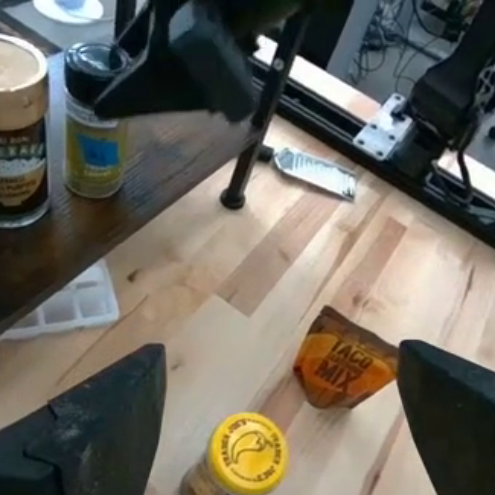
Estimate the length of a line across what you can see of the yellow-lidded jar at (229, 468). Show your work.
True size ≈ 4.5 cm
Edge pixels: (205, 452), (269, 494)
Size in the image = sqrt((269 - 205)^2 + (494 - 452)^2) = 77 px
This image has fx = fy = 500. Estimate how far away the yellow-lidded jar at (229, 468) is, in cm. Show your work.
Distance = focal length * true size / size in the image = 500 * 4.5 / 77 = 29.2 cm
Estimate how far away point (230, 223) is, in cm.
56.6
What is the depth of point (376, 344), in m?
0.37
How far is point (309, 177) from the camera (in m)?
0.65
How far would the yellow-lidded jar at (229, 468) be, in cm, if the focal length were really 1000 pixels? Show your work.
Distance = focal length * true size / size in the image = 1000 * 4.5 / 77 = 58.4 cm
